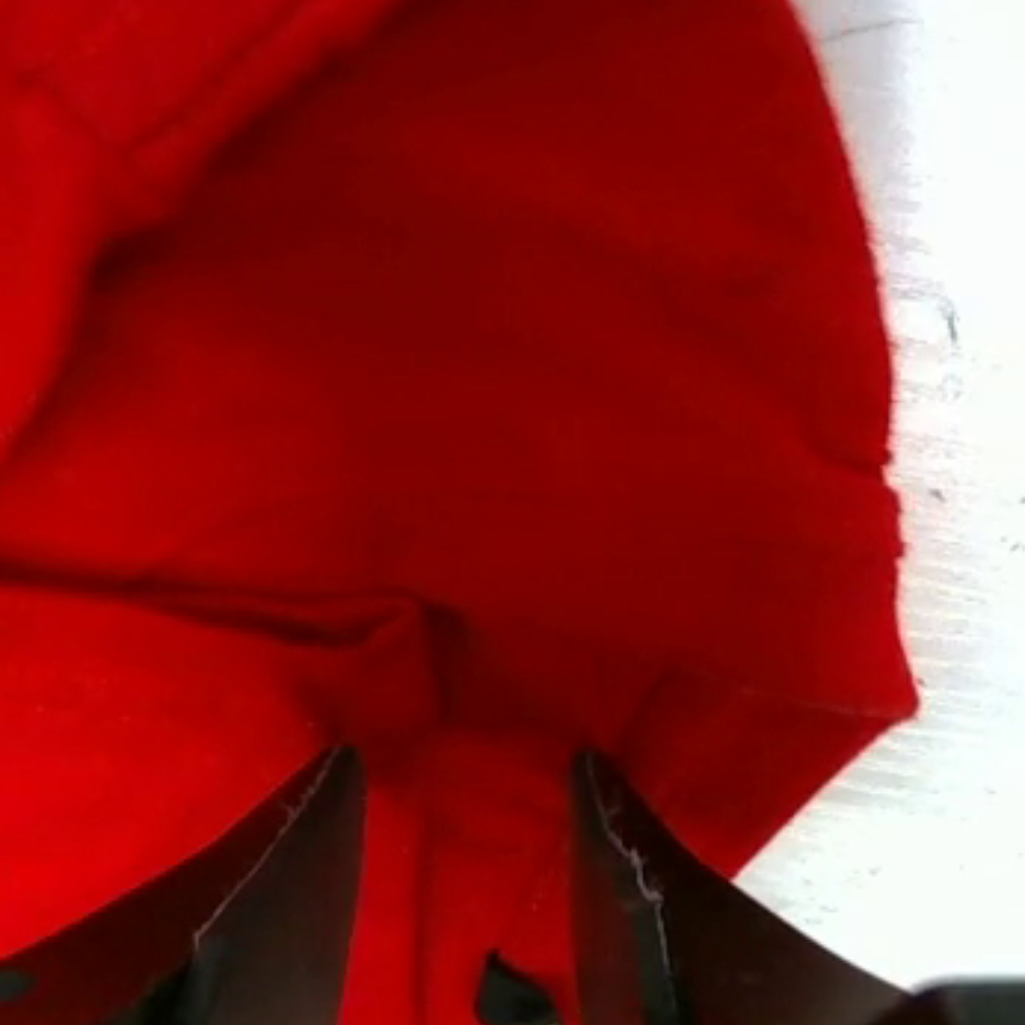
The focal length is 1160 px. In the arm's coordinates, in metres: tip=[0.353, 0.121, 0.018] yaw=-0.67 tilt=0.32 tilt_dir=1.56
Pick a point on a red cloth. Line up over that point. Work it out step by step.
Red cloth: pixel (149, 359)
Going straight down, the gripper lands at: (461, 774)
Gap right in the image ~ -0.035 m
Gap up in the image ~ 0.052 m
Image right, in the arm's axes = (cos(yaw), sin(yaw)) = (cos(-0.67), sin(-0.67)) = (0.784, -0.621)
Image up, in the arm's axes = (-sin(yaw), cos(yaw)) = (0.621, 0.784)
Move = gap right * image right + gap up * image up = -0.035 * (0.784, -0.621) + 0.052 * (0.621, 0.784) = (0.005, 0.063) m
Target = tip + move = (0.353, 0.121) + (0.005, 0.063) = (0.358, 0.184) m
Length of the move = sqrt(0.005**2 + 0.063**2) = 0.063 m
Lined up to begin with (within 0.02 m)? 0.063 >= 0.02, so no
